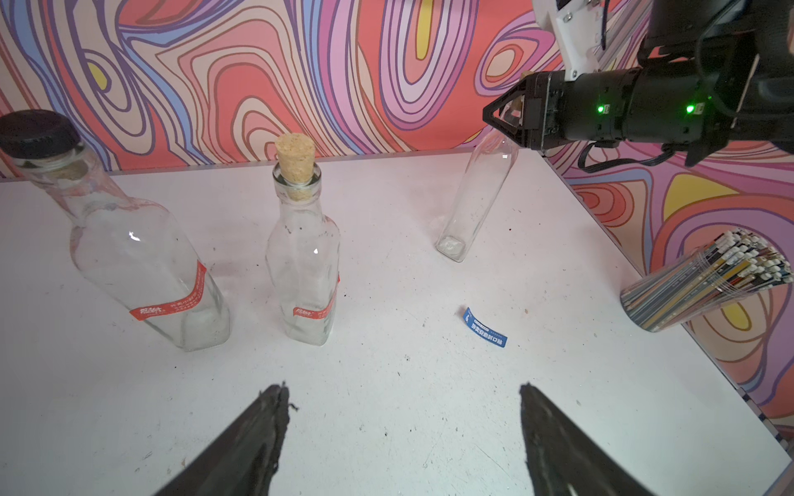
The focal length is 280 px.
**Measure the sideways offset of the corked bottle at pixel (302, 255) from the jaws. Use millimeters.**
left: 76

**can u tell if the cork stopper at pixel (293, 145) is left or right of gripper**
left

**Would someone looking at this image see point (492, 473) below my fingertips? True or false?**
true

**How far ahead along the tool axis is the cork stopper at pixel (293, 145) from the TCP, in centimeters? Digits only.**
10.7

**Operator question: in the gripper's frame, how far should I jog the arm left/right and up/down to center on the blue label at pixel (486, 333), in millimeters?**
right: 137, down: 224

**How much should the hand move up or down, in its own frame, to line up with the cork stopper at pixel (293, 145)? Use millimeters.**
up: 63

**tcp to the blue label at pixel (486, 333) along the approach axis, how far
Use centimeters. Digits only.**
26.5

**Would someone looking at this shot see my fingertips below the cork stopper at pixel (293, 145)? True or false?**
true

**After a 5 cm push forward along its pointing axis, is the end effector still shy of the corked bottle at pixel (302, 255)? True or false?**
true

